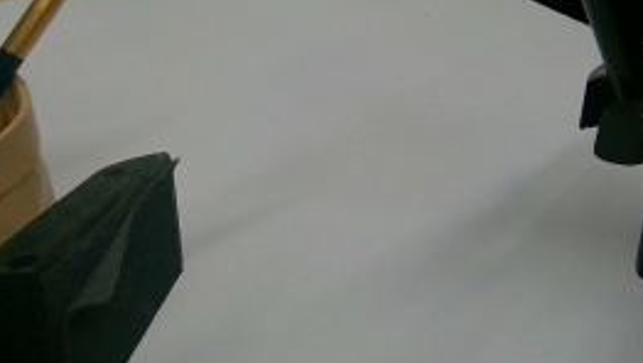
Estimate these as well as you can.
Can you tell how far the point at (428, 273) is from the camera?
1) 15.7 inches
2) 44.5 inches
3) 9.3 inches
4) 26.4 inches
3)
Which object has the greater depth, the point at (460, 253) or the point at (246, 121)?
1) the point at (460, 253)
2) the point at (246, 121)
2)
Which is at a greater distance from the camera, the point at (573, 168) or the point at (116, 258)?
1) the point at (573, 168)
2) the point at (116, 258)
1)
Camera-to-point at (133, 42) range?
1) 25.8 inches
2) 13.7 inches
2)
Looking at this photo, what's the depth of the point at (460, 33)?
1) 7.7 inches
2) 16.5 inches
2)
